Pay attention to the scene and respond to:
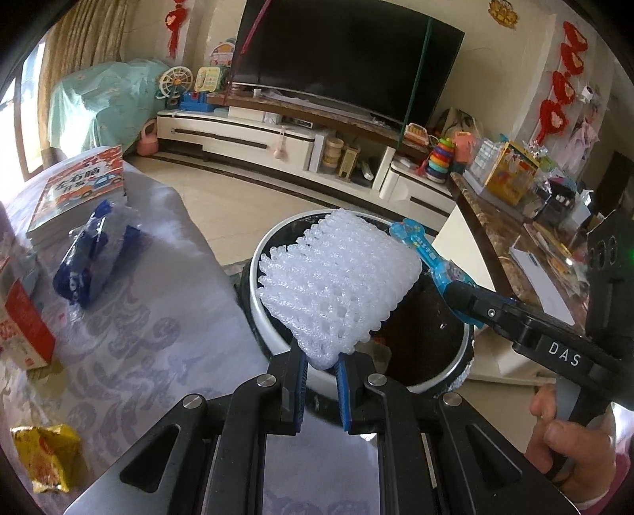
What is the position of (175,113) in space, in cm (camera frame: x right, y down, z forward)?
(-89.1, -97.4, 105.5)

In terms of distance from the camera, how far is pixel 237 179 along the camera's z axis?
119.9 cm

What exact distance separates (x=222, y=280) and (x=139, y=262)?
3.28 inches

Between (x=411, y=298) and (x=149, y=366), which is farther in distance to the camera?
(x=411, y=298)

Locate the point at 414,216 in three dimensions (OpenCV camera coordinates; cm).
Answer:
(47.6, -28.8, 117.1)

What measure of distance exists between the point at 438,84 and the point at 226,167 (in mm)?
1221

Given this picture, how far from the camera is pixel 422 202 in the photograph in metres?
1.112

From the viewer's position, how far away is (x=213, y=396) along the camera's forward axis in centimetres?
12.3

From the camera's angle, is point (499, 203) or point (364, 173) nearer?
point (499, 203)

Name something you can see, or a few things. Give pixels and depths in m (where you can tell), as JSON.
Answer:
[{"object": "TV cabinet", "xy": [277, 138], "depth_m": 1.082}, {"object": "white foam fruit net", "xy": [337, 285]}, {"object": "blue-and-clear wrapper", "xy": [91, 261]}, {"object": "red-and-white carton", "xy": [23, 324]}, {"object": "pouch", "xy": [426, 253], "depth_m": 0.173}, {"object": "yellow snack wrapper", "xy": [45, 452]}]

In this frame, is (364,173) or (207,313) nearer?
(207,313)

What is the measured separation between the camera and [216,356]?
0.459ft

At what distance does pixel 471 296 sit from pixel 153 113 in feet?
5.936

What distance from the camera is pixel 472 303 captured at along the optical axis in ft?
0.444

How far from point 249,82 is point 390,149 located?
0.889 m

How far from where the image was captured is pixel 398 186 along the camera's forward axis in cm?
110.3

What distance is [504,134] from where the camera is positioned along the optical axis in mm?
991

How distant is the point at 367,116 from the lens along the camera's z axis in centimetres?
107.6
